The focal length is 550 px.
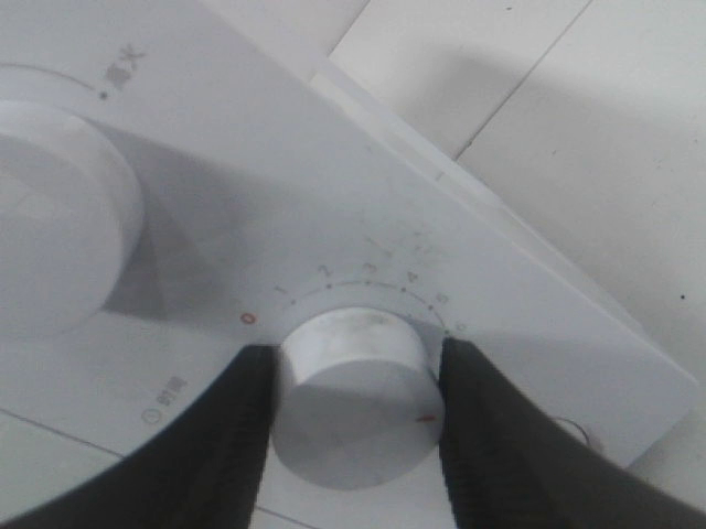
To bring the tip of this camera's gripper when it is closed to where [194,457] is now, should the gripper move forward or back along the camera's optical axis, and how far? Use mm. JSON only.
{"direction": "back", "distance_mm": 45}

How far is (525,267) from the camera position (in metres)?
0.129

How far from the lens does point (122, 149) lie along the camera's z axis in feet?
0.332

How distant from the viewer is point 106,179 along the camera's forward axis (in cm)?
9.0

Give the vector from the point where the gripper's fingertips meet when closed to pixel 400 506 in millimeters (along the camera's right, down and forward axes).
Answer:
(13, 42, 34)

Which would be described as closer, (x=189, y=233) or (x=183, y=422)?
(x=183, y=422)

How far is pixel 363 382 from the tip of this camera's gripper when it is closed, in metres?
0.012

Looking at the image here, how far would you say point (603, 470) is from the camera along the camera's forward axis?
0.236 ft

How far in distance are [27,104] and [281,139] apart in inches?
1.70

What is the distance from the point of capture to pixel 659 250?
0.220 m

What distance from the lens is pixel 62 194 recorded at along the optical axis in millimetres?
87

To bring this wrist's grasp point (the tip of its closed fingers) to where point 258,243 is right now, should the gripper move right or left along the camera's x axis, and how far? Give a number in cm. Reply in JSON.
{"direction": "left", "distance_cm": 2.0}

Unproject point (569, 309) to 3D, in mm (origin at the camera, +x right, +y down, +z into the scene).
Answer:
(53, 16, 136)

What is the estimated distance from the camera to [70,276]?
93 mm

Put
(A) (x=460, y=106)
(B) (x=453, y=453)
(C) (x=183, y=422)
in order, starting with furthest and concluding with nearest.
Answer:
(A) (x=460, y=106), (B) (x=453, y=453), (C) (x=183, y=422)

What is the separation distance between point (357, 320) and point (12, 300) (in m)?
0.063

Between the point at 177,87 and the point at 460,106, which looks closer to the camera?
the point at 177,87

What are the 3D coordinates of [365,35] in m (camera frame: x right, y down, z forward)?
(0.019, -0.312, 0.832)

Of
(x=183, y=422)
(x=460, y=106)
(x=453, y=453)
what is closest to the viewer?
(x=183, y=422)

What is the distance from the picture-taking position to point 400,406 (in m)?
0.111

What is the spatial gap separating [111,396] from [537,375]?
10.3cm

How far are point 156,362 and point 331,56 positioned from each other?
0.832 m

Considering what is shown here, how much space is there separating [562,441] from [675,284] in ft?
0.508

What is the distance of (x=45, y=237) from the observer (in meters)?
0.089

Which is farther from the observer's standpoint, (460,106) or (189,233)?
(460,106)

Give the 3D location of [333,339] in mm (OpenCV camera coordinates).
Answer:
(-4, 20, 113)
